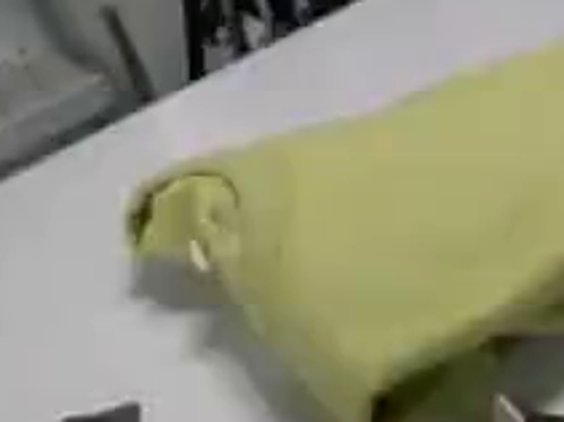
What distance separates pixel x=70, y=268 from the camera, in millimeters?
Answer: About 432 mm.
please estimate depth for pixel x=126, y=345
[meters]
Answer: About 0.346 m.
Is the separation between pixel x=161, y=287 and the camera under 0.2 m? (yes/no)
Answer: No.
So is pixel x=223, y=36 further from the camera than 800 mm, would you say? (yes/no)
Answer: Yes.
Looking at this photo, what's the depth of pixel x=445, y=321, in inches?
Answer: About 9.3 in.
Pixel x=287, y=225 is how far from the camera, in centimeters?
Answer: About 29.5 cm.
